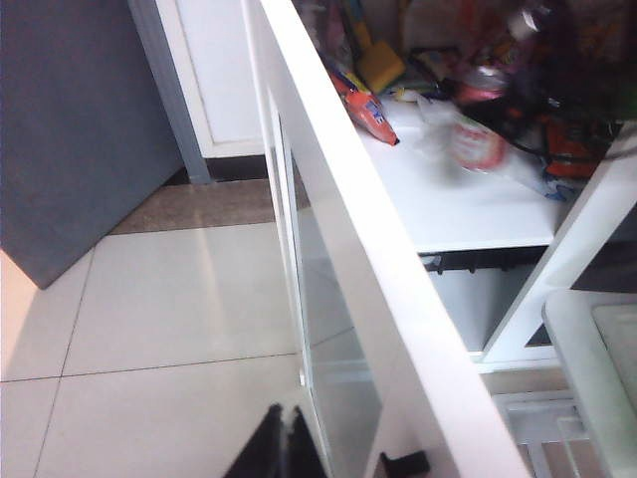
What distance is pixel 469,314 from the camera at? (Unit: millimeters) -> 1030
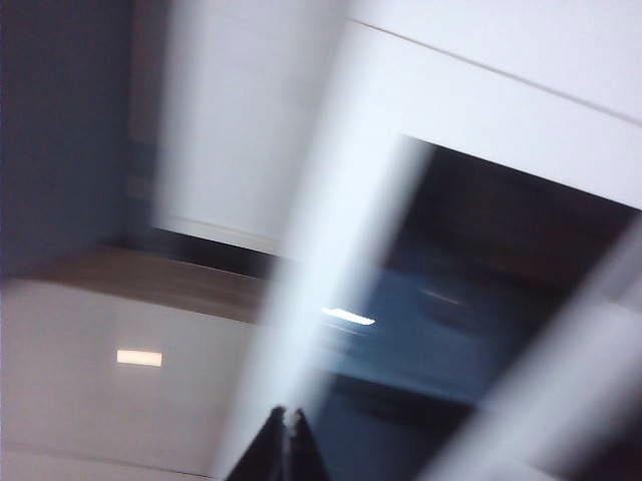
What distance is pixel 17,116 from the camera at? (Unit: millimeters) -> 875
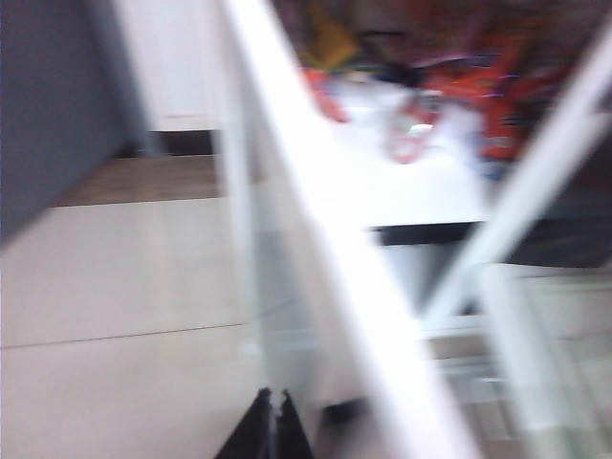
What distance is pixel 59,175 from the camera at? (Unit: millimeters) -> 1203
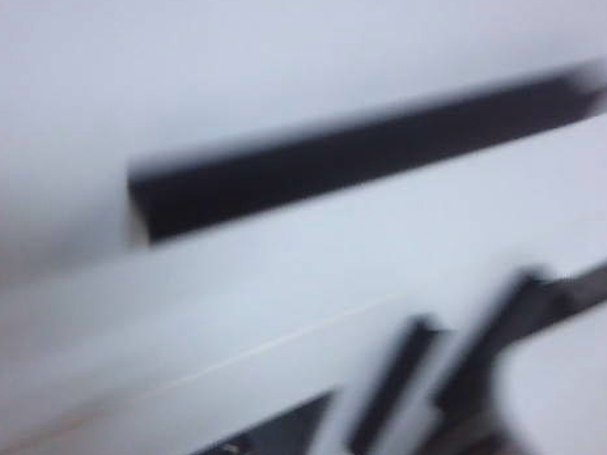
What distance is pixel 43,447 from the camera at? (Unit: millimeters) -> 187
